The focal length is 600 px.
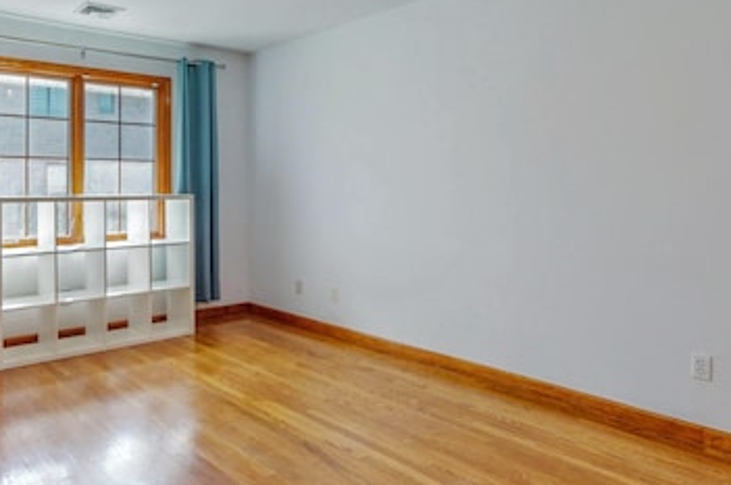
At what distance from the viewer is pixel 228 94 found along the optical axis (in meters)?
5.39

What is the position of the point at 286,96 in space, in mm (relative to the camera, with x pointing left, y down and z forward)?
(711, -1290, 5166)

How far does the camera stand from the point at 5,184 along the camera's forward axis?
13.3 feet

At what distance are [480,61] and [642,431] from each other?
7.15 ft

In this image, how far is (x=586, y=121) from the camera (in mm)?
3382

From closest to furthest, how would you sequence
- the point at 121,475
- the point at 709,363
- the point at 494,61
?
the point at 121,475
the point at 709,363
the point at 494,61

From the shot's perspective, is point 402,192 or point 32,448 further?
point 402,192

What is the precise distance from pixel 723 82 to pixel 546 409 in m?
1.84

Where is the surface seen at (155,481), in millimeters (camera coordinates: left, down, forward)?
(861, 961, 2439)

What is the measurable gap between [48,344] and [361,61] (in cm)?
308

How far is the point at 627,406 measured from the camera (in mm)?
3330

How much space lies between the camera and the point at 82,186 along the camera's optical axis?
14.6ft

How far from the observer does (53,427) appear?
9.52ft

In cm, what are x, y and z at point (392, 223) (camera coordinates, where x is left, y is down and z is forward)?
(-17, -15, 439)

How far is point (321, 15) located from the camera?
4358 mm

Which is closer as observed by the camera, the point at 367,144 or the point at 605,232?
the point at 605,232

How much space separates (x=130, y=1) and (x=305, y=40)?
1.60 metres

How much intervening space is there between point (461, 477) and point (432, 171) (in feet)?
6.68

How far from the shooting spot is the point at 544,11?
3.48 meters

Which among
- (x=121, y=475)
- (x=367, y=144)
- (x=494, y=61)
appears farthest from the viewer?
(x=367, y=144)

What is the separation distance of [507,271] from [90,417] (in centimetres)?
247

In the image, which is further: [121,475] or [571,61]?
[571,61]

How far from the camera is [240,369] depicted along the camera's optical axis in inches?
156
